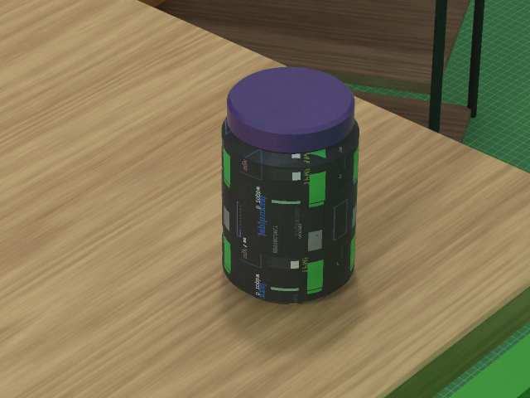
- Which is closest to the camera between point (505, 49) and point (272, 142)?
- That would be point (272, 142).
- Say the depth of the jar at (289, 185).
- That's 107 cm.
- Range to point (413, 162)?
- About 123 cm.
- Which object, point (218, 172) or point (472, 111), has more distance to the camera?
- Point (472, 111), by depth.
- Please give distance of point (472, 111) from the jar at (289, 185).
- Best guess: 145 cm.
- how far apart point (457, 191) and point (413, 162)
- Best guess: 4 cm.
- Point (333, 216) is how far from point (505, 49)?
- 158 cm
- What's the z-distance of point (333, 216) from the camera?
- Its depth is about 109 cm.
